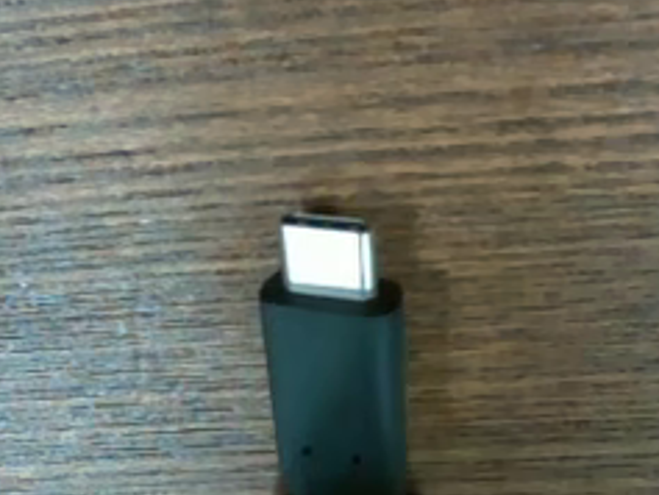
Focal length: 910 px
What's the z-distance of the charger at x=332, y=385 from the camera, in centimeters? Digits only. 8.1
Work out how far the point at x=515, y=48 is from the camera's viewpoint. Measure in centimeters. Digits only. 6.9
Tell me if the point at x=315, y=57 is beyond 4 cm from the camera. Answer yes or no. Yes
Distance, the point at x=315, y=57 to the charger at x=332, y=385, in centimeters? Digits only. 2.9
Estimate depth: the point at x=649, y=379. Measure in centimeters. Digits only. 8.4
